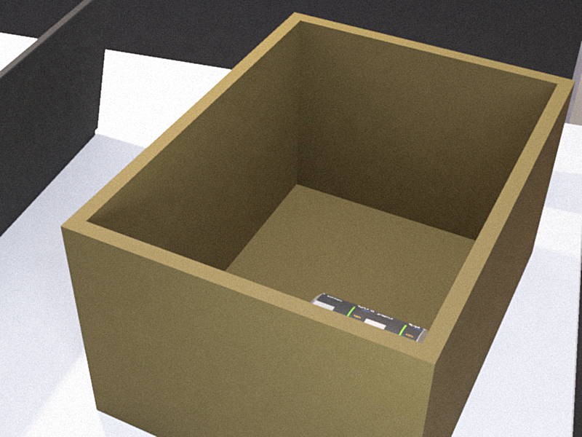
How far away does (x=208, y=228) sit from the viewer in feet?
2.919

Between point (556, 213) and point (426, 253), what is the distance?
178 millimetres

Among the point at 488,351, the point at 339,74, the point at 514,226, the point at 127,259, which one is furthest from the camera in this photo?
the point at 339,74

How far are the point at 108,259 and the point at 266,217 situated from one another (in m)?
0.366

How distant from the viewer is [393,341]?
59.3 cm

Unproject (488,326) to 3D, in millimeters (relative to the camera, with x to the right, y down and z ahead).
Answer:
(178, 98, 808)

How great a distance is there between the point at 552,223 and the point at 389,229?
0.191 meters

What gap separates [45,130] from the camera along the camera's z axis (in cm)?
100.2

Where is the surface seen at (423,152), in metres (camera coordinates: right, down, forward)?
(0.143, -0.071, 0.969)

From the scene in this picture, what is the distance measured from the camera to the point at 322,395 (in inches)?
25.65

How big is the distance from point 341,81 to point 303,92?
52 millimetres

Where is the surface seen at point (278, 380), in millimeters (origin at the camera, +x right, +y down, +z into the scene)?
(-9, 120, 666)

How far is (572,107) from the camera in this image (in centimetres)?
218.1

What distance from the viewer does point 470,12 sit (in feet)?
9.401

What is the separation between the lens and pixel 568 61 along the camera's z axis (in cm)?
263.3

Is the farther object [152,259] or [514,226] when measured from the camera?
[514,226]

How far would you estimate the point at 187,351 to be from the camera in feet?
2.291

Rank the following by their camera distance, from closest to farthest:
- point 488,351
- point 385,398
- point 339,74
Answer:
point 385,398
point 488,351
point 339,74

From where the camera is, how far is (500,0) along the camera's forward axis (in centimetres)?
293.7

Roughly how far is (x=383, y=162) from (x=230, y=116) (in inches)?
8.54

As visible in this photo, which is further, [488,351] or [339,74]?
[339,74]

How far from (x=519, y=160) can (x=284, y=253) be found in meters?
0.318
